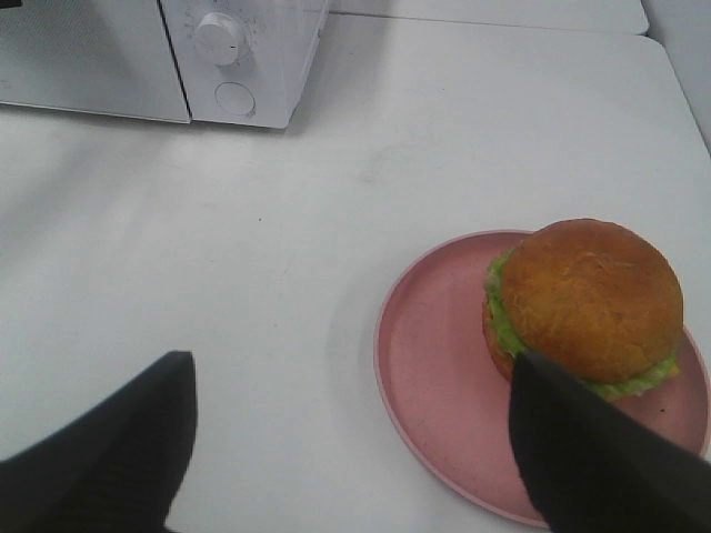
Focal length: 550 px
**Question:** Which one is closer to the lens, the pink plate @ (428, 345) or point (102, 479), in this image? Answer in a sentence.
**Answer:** When the pink plate @ (428, 345) and point (102, 479) are compared by distance to the camera, the closer is point (102, 479).

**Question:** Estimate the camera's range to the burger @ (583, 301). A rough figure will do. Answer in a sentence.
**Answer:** The burger @ (583, 301) lies at roughly 304 millimeters from the camera.

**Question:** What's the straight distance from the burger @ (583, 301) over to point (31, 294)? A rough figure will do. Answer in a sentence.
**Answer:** The burger @ (583, 301) and point (31, 294) sit about 382 millimeters from each other.

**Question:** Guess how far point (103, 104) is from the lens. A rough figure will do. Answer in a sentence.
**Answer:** From the viewpoint of this photo, point (103, 104) is 527 millimeters away.

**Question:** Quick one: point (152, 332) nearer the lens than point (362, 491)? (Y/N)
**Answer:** N.

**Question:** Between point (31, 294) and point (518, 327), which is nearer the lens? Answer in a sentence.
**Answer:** Between point (518, 327) and point (31, 294), the lens is nearest to point (518, 327).

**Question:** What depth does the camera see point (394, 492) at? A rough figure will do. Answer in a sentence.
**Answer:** Seen from the camera, point (394, 492) lies at a depth of 327 millimeters.

